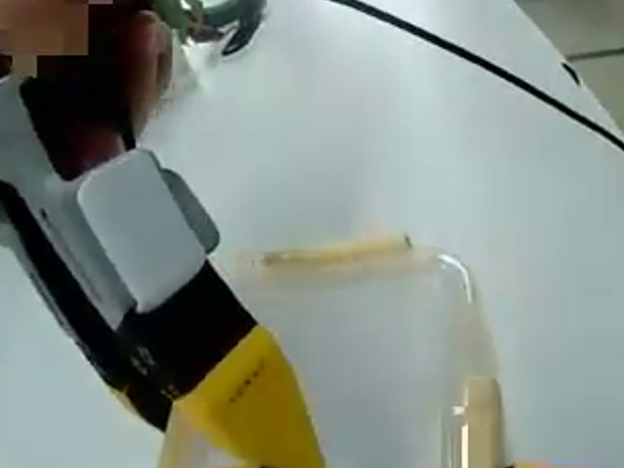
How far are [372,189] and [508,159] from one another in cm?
9.5

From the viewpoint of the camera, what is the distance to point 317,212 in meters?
0.307

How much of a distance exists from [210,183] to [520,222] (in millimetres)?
270

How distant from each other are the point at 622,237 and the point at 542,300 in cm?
6.3

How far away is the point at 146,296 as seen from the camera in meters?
0.088

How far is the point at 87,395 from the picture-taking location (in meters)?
0.290

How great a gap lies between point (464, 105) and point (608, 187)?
139mm

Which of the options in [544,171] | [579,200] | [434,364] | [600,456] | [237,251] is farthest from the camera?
[237,251]

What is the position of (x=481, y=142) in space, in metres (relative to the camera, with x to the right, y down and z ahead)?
(0.117, -0.066, 0.287)

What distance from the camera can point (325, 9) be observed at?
2.030 ft

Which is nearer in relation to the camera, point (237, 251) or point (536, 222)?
point (536, 222)

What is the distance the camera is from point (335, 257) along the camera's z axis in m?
0.271

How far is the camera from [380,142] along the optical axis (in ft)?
1.085

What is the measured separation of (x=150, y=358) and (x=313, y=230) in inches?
8.07

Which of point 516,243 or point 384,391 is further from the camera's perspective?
point 516,243

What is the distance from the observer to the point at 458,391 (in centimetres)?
18.5

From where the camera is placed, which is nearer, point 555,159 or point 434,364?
point 434,364

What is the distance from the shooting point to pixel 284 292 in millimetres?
270

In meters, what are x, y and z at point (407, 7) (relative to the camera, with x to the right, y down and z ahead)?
(0.110, -0.301, 0.510)

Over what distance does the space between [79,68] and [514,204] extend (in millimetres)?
234

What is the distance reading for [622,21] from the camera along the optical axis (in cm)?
161.7

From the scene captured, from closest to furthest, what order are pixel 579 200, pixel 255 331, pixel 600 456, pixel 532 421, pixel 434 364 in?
pixel 255 331 → pixel 600 456 → pixel 532 421 → pixel 434 364 → pixel 579 200

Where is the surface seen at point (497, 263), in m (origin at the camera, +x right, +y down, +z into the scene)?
(0.100, 0.015, 0.220)
